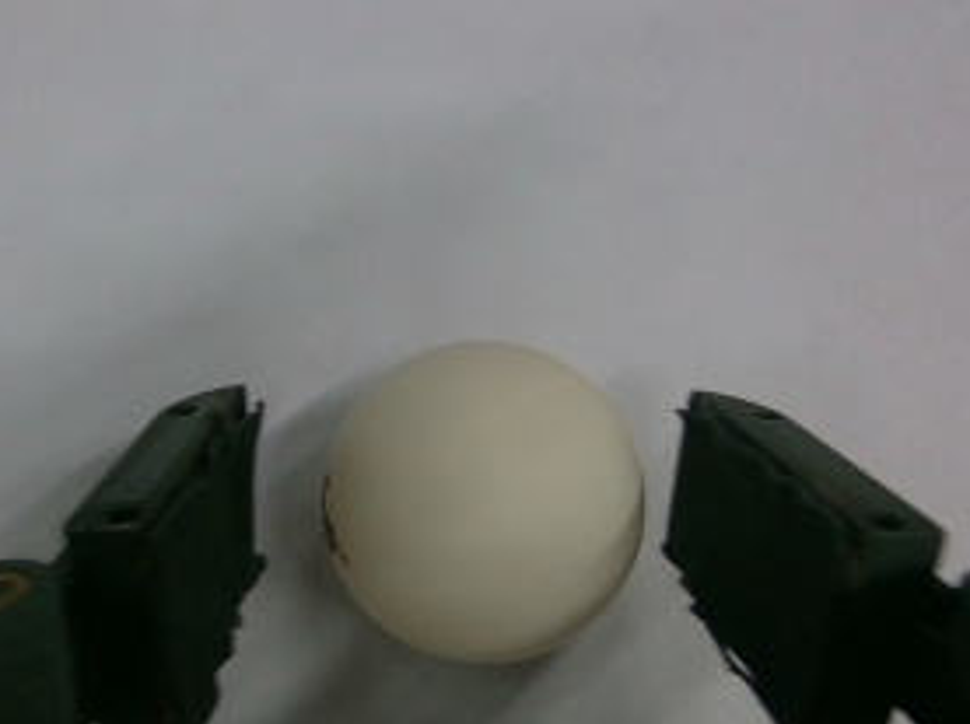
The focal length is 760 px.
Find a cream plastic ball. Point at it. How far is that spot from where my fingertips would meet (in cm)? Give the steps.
Where the fingertips would meet: at (460, 470), depth ≈ 11.4 cm
Cream plastic ball: at (481, 501), depth ≈ 8.5 cm
Ahead = object depth − fingertip depth = 8.5 − 11.4 = -2.9 cm
Right of the fingertips ≈ 0.0 cm
Down from the fingertips ≈ 0.2 cm
Total distance = √(ahead² + right² + down²) = √((-2.9)² + 0.0² + 0.2²) = 2.9 cm
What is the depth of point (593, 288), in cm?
13.2
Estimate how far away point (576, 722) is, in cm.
11.1
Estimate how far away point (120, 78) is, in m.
0.136
